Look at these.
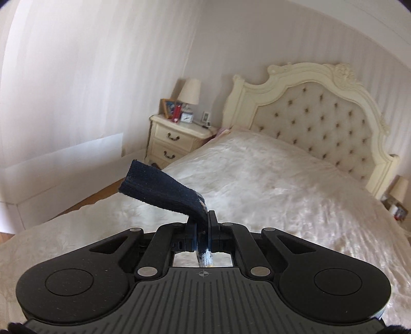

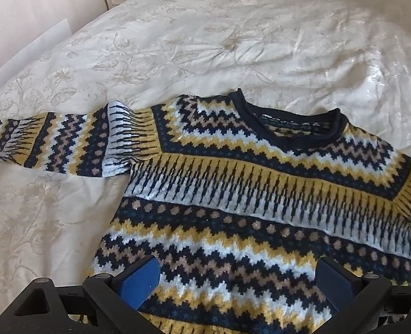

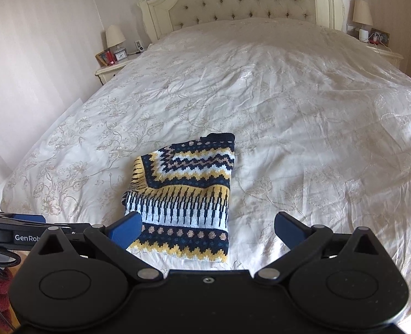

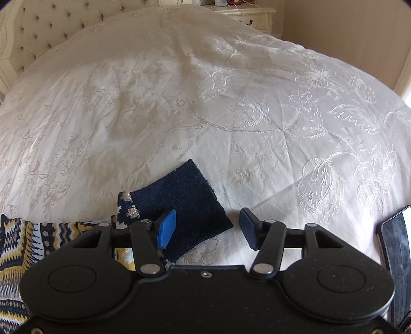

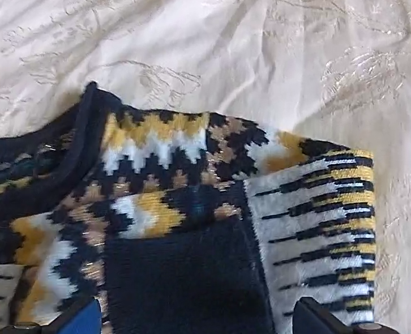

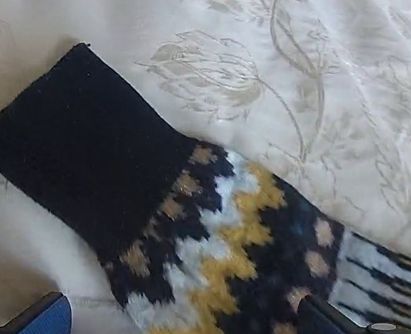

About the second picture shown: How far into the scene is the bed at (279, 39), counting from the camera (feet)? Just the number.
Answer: 2.0
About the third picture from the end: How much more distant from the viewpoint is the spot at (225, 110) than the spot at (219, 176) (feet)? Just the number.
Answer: 0.1
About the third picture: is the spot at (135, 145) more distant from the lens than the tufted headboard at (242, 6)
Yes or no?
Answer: no
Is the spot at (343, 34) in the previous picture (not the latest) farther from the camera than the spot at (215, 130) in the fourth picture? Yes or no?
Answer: yes
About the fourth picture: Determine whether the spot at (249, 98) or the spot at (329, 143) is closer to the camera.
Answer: spot at (329, 143)
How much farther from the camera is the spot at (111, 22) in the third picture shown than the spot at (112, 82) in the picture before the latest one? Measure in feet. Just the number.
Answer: 4.3
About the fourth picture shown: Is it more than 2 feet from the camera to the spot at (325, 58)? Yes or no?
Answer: no
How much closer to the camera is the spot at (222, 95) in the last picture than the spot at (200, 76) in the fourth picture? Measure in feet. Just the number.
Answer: 0.3
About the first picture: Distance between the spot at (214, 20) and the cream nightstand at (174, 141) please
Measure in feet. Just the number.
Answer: 4.2
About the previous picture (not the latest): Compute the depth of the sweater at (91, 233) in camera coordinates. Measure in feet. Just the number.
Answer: 0.6
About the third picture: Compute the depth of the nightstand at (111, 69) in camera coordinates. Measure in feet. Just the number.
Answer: 5.3
